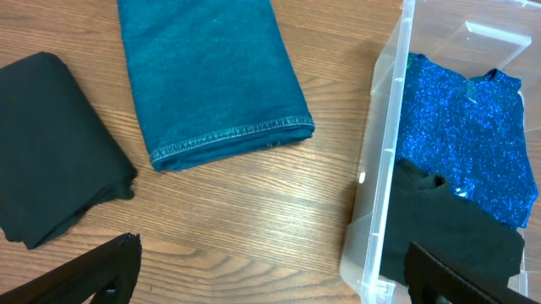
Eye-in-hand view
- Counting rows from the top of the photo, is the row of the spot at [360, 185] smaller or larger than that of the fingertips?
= smaller
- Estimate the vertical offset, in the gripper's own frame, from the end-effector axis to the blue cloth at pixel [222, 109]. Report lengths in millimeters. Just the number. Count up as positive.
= -30
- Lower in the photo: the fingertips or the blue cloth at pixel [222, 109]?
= the fingertips
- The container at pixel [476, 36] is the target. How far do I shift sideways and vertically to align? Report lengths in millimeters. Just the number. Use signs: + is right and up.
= [+273, +52]
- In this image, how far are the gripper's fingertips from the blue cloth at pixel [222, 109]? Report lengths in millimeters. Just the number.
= 269
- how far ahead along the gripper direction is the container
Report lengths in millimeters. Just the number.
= 323
